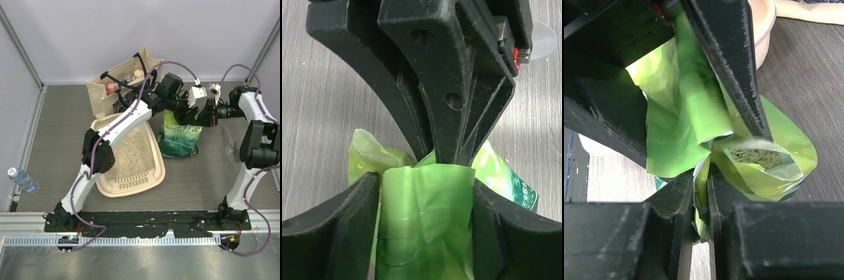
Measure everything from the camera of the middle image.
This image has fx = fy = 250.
[INFO] fingertips → the green bag at [425, 236] (cm): 3.7
